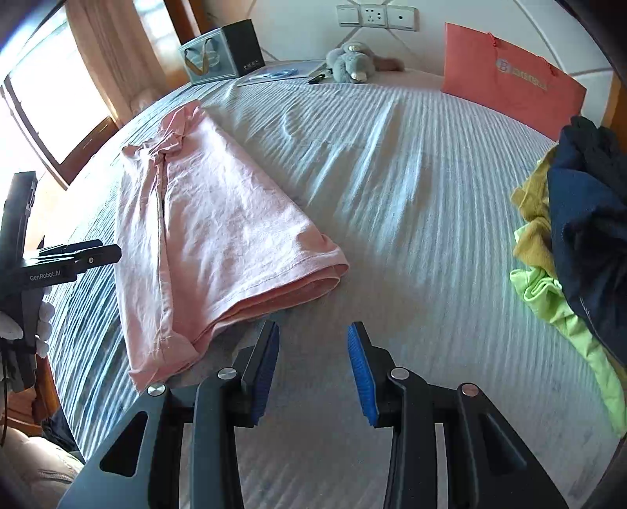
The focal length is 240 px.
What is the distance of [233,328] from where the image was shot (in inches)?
6.25

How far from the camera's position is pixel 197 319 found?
5.89 inches

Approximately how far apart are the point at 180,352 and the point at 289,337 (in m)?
0.076

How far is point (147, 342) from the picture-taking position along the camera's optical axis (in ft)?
0.476

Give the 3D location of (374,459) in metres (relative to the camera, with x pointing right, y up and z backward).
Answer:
(0.037, -0.114, -0.103)

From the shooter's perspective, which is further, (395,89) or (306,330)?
(395,89)

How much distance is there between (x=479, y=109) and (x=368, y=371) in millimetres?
442

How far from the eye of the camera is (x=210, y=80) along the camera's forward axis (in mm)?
556

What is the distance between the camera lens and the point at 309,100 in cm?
32.2

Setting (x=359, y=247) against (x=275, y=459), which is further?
(x=359, y=247)

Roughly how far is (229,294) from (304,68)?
572 millimetres

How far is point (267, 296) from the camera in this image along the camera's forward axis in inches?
5.59

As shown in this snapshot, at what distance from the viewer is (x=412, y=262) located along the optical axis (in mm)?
162

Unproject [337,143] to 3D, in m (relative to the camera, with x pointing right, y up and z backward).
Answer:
(0.030, 0.137, -0.245)

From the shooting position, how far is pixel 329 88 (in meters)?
0.341

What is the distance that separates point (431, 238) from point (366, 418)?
0.443ft

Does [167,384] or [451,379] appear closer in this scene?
[451,379]
